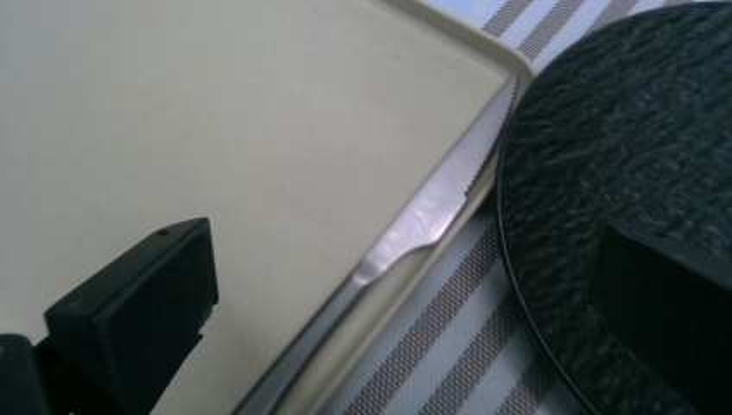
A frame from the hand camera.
Question: Between the spot at column 668, row 367 and the table knife near column 415, row 227, how much farther out is the latter? Use centimeters.
Answer: 10.4

Question: How far is the spot at column 31, row 114 from where the picture was taken? Use centimeters.
Answer: 21.3

Question: Find the distance between the spot at column 114, row 206 and the camera. Use centimeters.
Answer: 19.0

Question: At what distance from the camera does the spot at column 254, row 194 appear? Use centimeters.
Answer: 18.6

Question: In terms of depth, which comes first from the camera: the spot at column 195, row 230 or the spot at column 572, row 237?
Answer: spot at column 195, row 230

